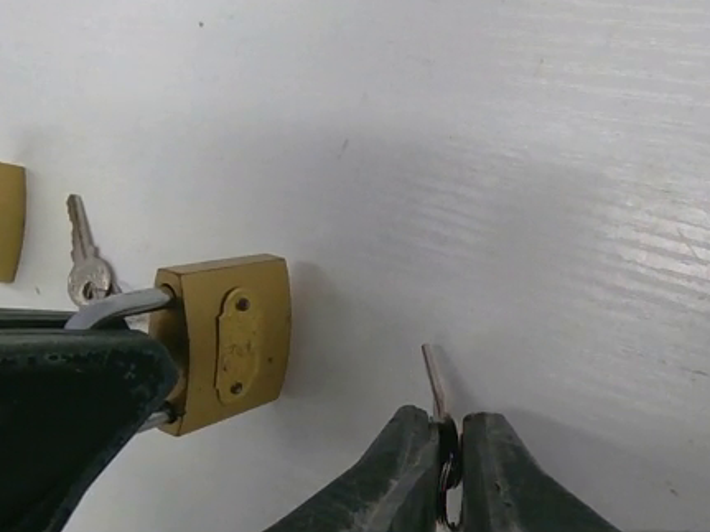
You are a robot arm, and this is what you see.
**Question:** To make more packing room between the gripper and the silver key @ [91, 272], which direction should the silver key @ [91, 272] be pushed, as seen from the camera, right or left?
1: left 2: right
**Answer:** 1

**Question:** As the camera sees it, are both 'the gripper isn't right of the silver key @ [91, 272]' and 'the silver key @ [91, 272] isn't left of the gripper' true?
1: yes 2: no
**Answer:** 2

